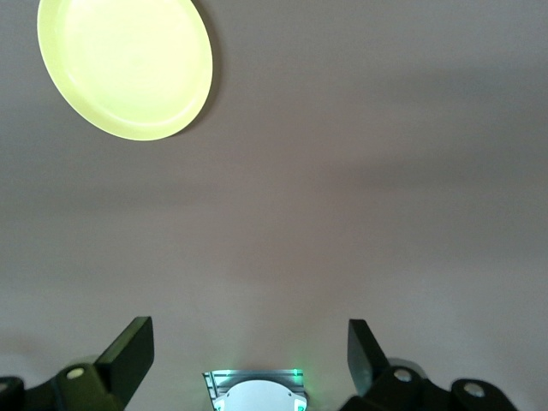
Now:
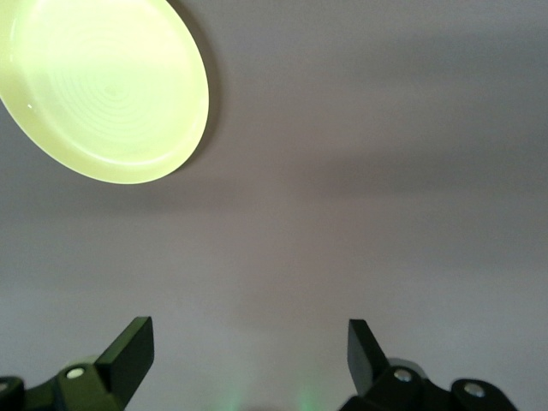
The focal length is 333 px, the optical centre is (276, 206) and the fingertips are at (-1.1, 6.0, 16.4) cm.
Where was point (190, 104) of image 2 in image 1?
[196, 81]
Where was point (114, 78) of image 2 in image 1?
[137, 54]
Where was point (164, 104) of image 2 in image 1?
[175, 81]
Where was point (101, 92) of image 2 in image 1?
[126, 63]
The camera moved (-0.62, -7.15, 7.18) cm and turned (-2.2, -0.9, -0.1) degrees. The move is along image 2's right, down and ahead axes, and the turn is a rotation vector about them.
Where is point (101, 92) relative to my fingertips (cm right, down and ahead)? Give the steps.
Same point in image 1: (126, 63)
Lens distortion: small
Without the rotation = (126, 63) rotated by (2.2, 0.9, 0.1) degrees = (130, 48)
Parallax in y = 48 - 92 = -44 px
Pixels from centre = 48 - 206 = -158 px
Depth = (focal length * move down - pixels from centre * move ahead) / parallax = (333 * (-7.15) - (-158) * 7.18) / (-44) = (-2380.95 - (-1134.44)) / (-44) = -1246.51 / (-44) = 28.3 cm
Right of the camera ≈ -15.0 cm
Down from the camera ≈ -9.9 cm
Offset = (right, down, depth) - fingertips = (-15.0, -9.9, 28.3) - (-1.1, 6.0, 16.4) = (-13.9, -15.9, 11.9) cm
Between the fingers? no
